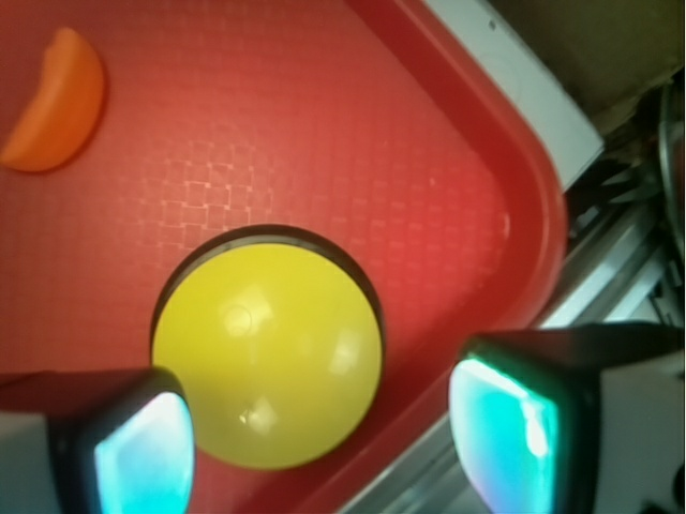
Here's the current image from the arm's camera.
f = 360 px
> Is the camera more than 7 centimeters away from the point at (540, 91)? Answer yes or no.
Yes
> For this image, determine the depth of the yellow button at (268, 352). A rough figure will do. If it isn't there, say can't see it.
Approximately 11 centimeters.
